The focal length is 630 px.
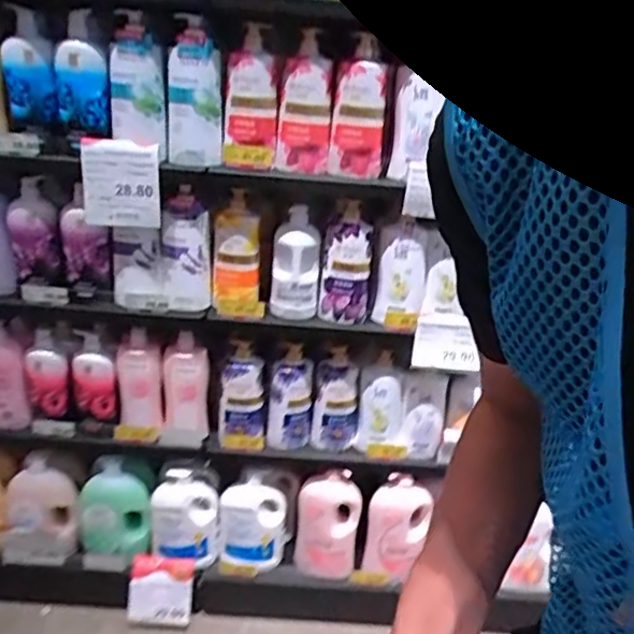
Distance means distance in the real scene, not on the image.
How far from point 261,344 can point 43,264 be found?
50.9 centimetres

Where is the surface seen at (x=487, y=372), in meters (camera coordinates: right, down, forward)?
(0.137, 0.044, 0.505)

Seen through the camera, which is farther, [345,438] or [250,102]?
[345,438]

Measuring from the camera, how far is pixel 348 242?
1247 mm

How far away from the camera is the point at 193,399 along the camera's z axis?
1.44 meters

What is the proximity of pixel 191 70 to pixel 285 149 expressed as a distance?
0.22m

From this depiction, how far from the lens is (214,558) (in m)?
1.56

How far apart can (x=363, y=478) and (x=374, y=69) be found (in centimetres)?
91.0

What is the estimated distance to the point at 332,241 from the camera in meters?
1.27

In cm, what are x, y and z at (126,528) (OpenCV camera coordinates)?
(-47.0, 52.0, 155.1)

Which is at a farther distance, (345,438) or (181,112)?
(345,438)

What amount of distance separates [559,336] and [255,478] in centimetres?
132.0

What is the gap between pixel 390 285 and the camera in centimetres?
131.0

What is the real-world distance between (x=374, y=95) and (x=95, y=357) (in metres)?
0.80

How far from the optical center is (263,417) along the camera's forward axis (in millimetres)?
1462

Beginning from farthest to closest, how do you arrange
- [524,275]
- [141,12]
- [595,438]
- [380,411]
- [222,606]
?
[222,606]
[380,411]
[141,12]
[524,275]
[595,438]

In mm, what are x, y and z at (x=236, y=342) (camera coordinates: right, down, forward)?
(-175, 55, 1380)

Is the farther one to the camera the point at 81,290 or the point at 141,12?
the point at 81,290

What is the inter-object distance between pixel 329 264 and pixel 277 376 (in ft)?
0.94

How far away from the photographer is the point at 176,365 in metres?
1.39

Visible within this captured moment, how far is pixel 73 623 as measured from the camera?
1554 mm

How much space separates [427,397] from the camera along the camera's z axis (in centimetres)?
140.4

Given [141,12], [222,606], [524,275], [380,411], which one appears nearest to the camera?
[524,275]
